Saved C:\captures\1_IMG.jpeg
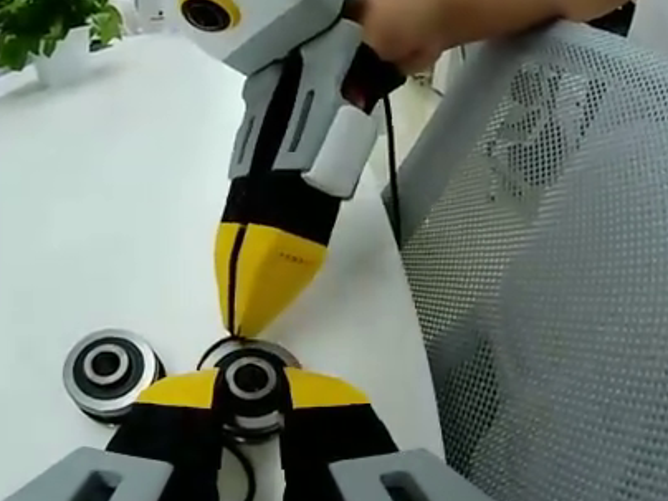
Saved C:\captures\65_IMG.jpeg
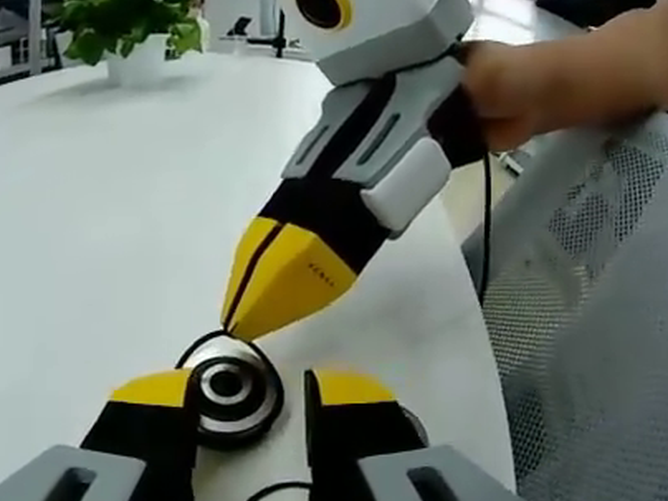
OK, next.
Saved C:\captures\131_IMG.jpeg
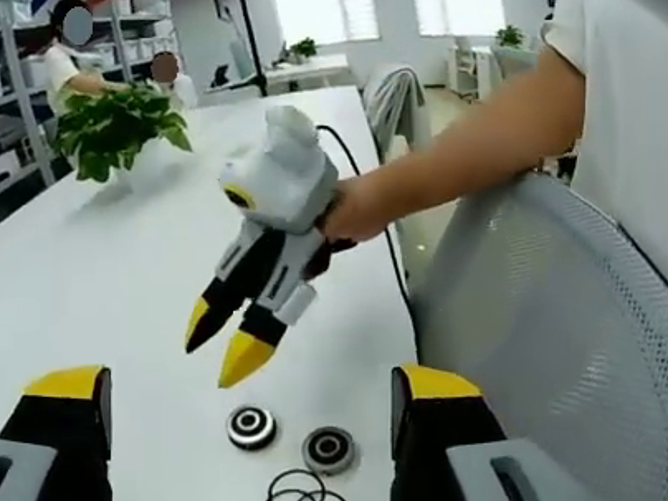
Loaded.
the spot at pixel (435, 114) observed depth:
405.1 centimeters
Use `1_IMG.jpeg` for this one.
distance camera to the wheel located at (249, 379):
12.7 centimeters
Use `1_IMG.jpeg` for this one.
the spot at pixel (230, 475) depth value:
10.9 centimeters
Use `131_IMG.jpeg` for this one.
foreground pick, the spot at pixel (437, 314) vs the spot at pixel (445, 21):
the spot at pixel (437, 314)
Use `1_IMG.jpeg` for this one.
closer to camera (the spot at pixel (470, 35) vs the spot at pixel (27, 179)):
the spot at pixel (470, 35)
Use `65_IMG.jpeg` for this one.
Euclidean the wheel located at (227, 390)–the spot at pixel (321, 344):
6.4 centimeters
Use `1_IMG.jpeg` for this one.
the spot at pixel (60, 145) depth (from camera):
29.2 centimeters
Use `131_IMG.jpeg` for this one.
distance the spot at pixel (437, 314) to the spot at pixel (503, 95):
23.4 centimeters
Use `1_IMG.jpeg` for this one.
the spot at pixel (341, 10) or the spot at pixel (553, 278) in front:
the spot at pixel (341, 10)
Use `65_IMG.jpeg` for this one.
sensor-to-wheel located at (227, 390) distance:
12.5 centimeters
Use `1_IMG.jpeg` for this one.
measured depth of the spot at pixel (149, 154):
29.5 centimeters
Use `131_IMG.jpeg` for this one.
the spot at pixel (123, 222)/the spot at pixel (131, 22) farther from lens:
the spot at pixel (131, 22)
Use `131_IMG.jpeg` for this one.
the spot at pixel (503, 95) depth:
27.2 centimeters
